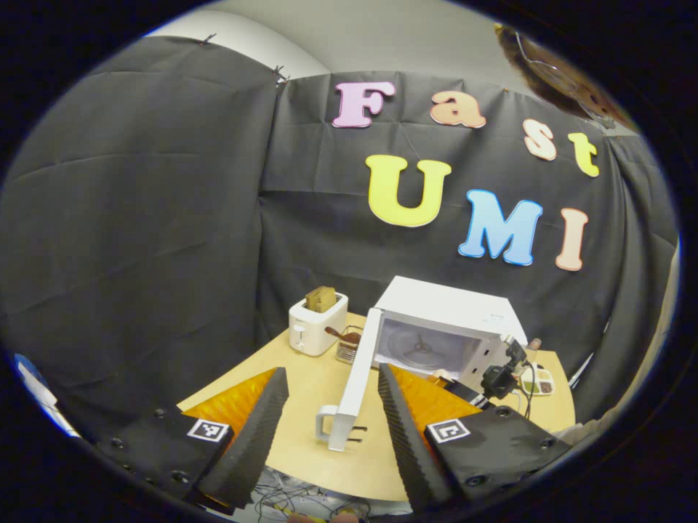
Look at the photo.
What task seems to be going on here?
Opening or closing a microwave
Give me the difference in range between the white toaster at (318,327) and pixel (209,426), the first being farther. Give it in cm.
roughly 60 cm
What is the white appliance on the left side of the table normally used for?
It is normally used for toasting slices of bread.
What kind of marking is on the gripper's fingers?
Each finger has a square black-and-white marker on it.
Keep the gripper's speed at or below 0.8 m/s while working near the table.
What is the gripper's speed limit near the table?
The speed limit is 0.8 m/s.
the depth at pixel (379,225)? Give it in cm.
roughly 95 cm
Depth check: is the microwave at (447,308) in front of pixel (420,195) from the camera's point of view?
yep
